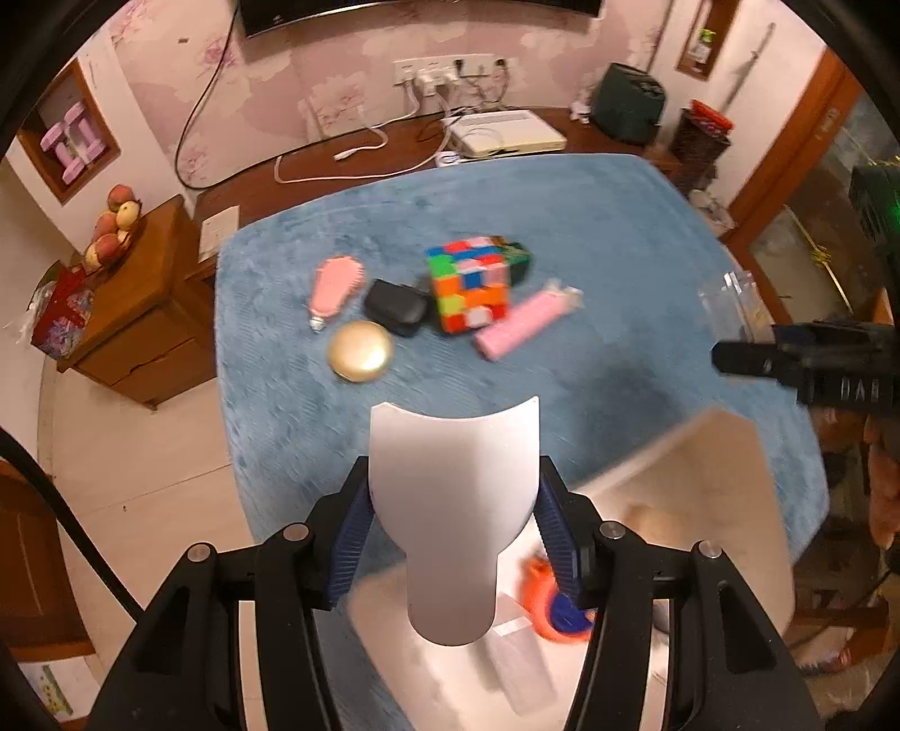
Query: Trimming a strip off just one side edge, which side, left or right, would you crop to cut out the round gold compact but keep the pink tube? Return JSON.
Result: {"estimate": "left"}
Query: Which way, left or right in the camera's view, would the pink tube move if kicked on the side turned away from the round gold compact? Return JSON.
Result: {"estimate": "left"}
